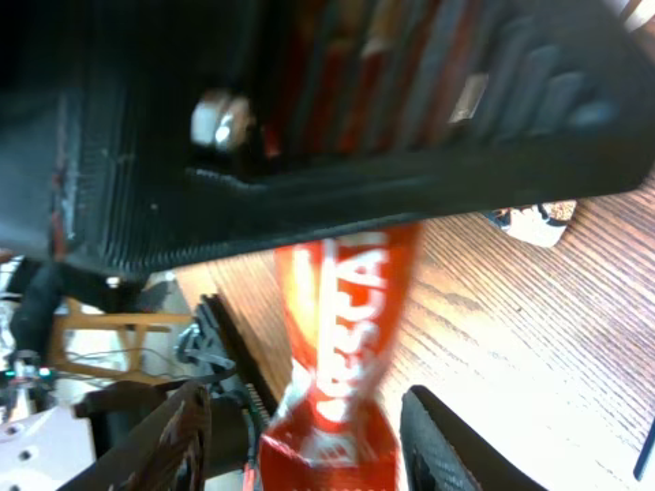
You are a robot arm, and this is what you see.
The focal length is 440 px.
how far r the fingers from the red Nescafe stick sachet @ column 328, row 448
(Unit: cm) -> 1cm away.
